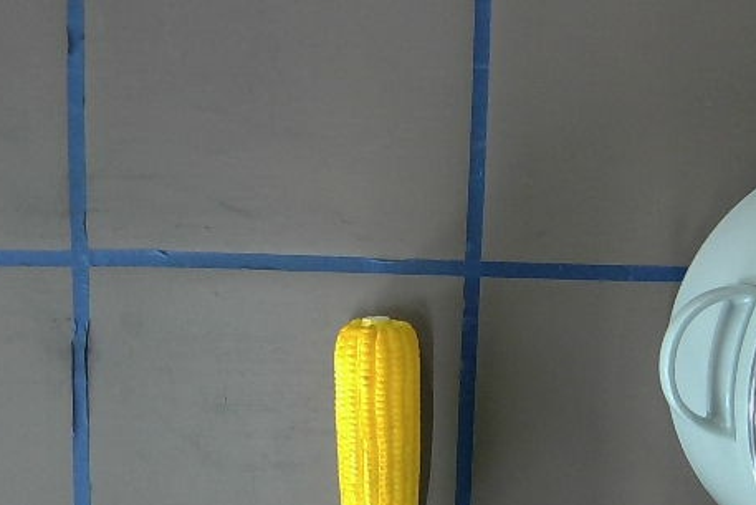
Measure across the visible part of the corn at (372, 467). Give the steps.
Real span ~ 4.7 cm
Edge pixels: (338, 467), (419, 467)
Apparent span = 419 - 338 = 81 px
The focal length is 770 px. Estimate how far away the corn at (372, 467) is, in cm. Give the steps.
Depth = focal length * real span / apparent span = 770 * 4.7 / 81 = 44.7 cm
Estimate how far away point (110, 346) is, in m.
0.474
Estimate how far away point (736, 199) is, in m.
0.468
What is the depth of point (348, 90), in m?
0.459
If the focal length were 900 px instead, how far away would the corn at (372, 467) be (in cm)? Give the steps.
Depth = focal length * real span / apparent span = 900 * 4.7 / 81 = 52.2 cm
